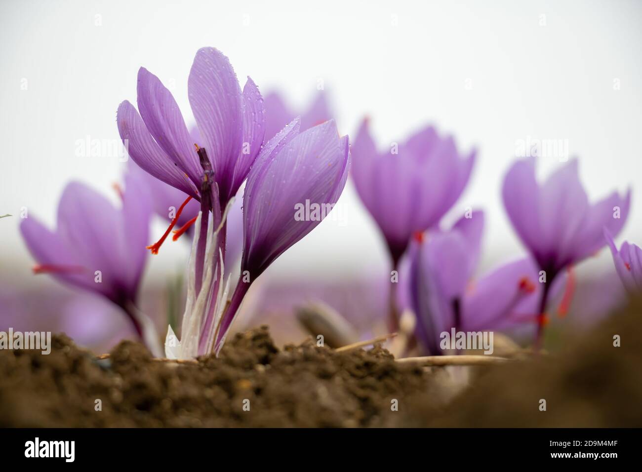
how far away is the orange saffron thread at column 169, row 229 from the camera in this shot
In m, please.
0.226 m.
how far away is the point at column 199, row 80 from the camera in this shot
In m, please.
0.211 m.
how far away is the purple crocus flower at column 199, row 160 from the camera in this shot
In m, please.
0.218 m.
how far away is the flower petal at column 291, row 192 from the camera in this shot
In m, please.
0.210 m.
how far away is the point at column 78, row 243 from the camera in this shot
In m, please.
0.295 m.
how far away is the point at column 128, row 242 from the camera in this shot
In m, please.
0.295 m.
